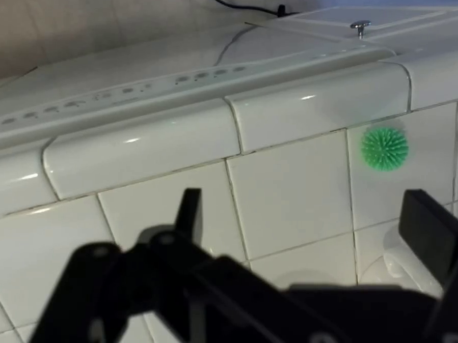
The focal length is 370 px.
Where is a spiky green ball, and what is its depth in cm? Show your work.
Position in the image: (385, 147)
Edges: (385, 127), (385, 171)
Size in pixels = 171 - 127 = 44 px
True size ≈ 3.7 cm
Distance = focal length * true size / size in pixels = 370 * 3.7 / 44 = 31.1 cm
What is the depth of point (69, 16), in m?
1.007
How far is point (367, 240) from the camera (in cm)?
38.6
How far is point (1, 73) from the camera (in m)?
1.026
